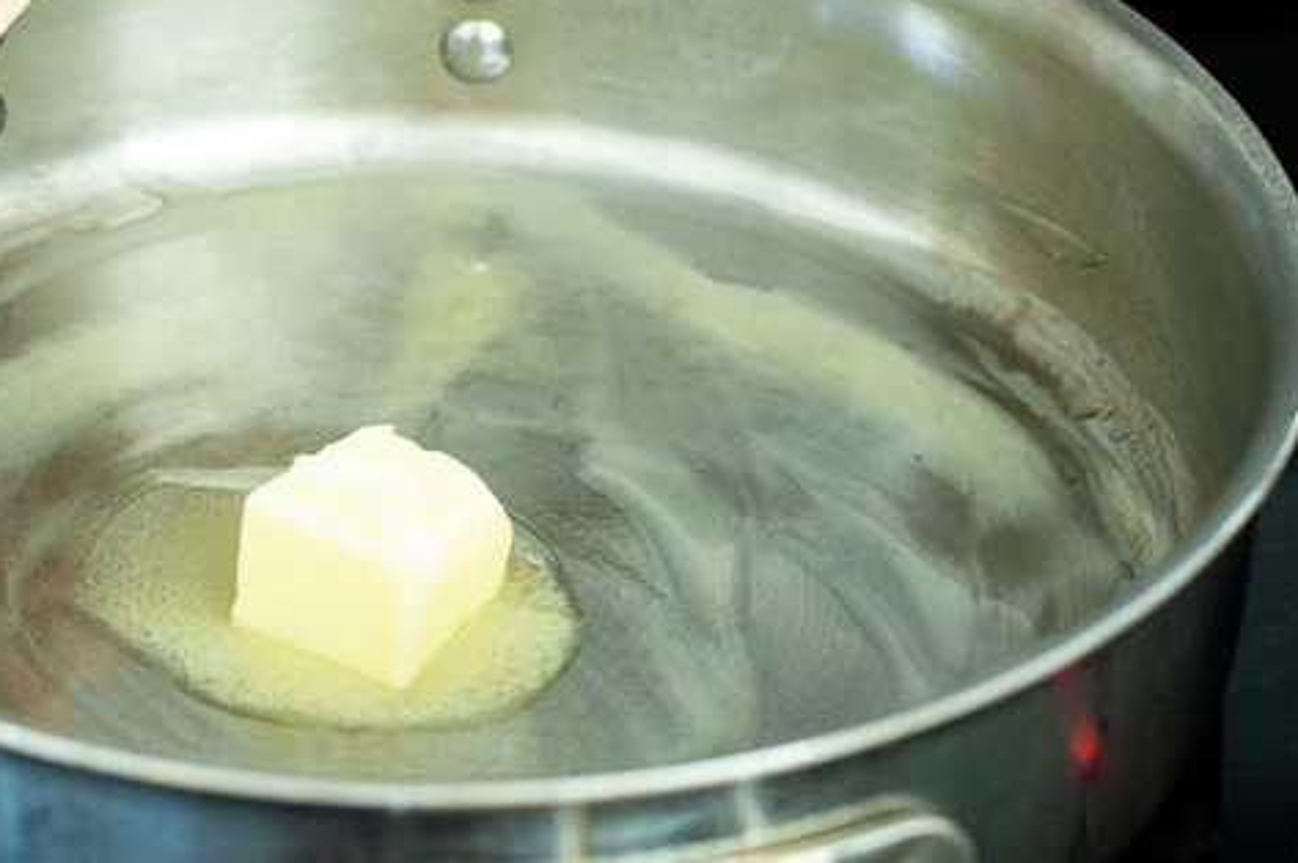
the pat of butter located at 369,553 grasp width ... 4 centimetres.
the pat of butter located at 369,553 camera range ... 57 centimetres.
